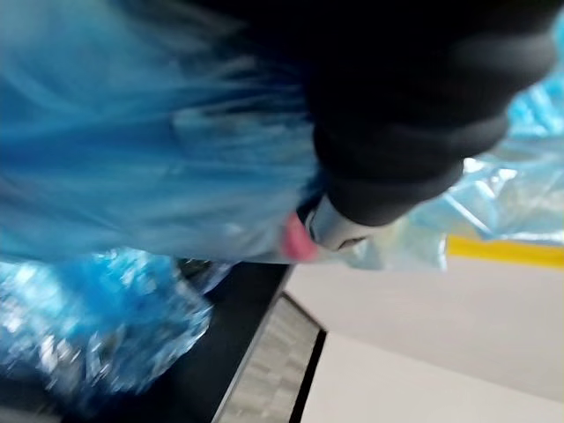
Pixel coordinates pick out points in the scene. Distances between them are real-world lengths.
The spot at pixel (44,74) to the spot at pixel (395,202), how far? Tell me briefly. -> Around 97 mm, point to point.
Say the depth of the spot at pixel (49,98). Tell me briefly. -> That's 72 mm.
which one closer to camera, the spot at pixel (158,77) or the spot at pixel (100,229)? Tell me briefly. -> I'd say the spot at pixel (158,77).
Distance of the spot at pixel (229,129) relative to the spot at pixel (100,229)? Tell me briefly. -> My estimate is 75 mm.
